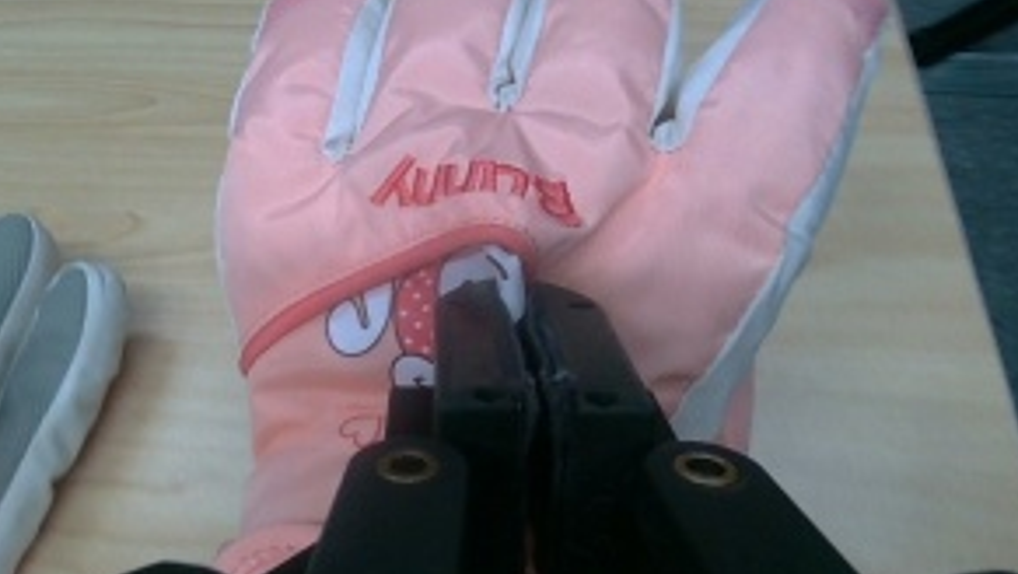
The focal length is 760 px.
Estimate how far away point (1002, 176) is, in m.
1.009
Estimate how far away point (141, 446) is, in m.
0.224
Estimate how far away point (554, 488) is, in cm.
7.9
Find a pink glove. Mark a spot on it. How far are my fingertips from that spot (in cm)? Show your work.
Where the fingertips would meet: pixel (496, 358), depth ~ 11.2 cm
Pink glove: pixel (481, 134), depth ~ 11.4 cm
Forward = object depth - fingertip depth = 11.4 - 11.2 = 0.2 cm
Right of the fingertips ~ -0.2 cm
Down from the fingertips ~ -3.3 cm
Total distance = sqrt(forward**2 + right**2 + down**2) = sqrt(0.2**2 + (-0.2)**2 + (-3.3)**2) = 3.3 cm
